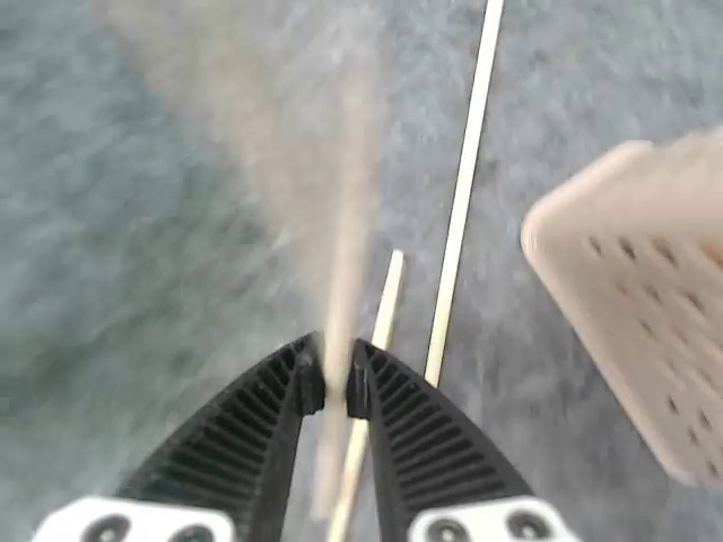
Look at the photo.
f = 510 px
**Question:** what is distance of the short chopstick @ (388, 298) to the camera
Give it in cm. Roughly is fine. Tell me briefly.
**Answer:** Depth: 20 cm.

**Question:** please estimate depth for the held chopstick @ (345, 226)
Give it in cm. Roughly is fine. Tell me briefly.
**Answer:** 20 cm from the camera.

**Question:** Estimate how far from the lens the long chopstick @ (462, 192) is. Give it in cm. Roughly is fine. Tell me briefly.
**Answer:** The long chopstick @ (462, 192) sits about 20 cm away.

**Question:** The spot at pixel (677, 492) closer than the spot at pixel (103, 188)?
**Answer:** no

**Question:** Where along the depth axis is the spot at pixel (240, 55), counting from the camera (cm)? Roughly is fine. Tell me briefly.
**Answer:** The depth is 19 cm.

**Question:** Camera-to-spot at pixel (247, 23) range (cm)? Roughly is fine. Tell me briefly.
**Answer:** It's 18 cm away.

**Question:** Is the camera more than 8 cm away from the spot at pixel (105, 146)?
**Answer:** yes

